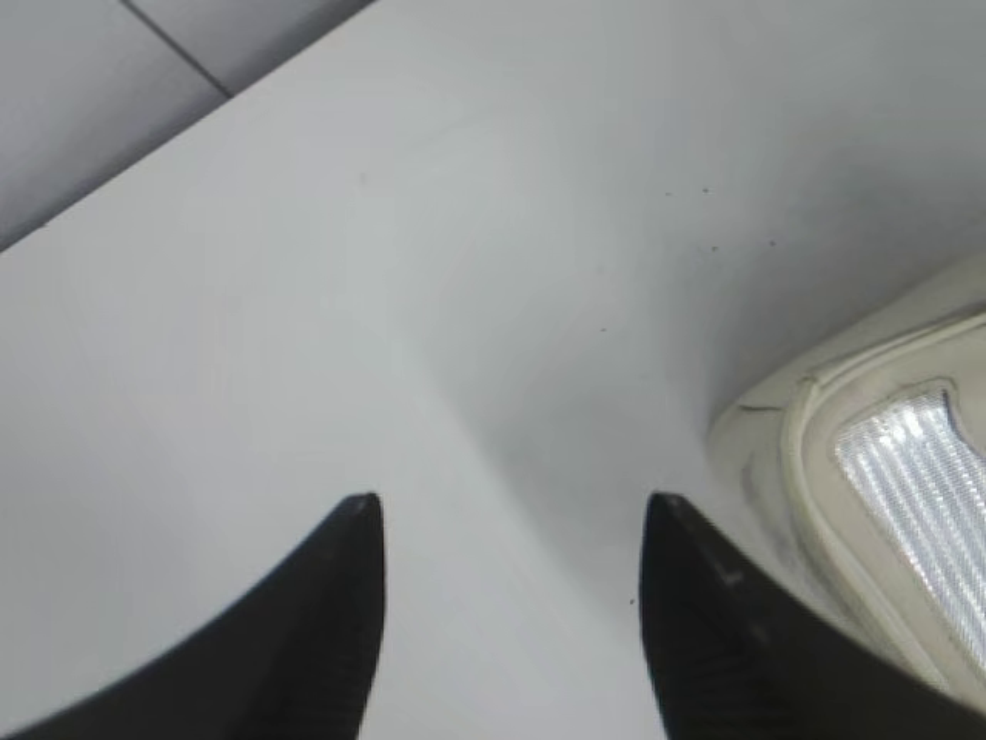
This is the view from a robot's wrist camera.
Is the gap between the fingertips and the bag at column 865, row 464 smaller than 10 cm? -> no
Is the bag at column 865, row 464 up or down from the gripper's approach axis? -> down
